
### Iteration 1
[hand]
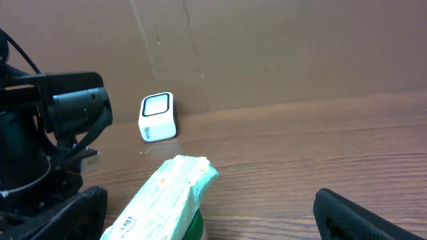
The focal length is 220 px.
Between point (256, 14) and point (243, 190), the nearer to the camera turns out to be point (243, 190).
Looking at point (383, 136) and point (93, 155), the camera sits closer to point (93, 155).
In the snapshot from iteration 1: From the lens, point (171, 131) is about 21.3 inches away.
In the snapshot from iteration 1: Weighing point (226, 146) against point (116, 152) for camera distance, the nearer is point (226, 146).

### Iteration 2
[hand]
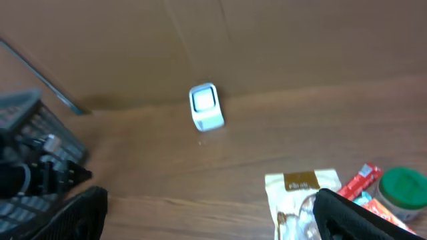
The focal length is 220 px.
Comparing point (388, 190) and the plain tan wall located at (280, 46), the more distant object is the plain tan wall located at (280, 46).
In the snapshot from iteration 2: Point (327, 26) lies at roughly 20.9 inches from the camera.
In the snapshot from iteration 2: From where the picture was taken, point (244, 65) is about 26.3 inches away.
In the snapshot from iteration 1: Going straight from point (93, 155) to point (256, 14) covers 18.0 inches.
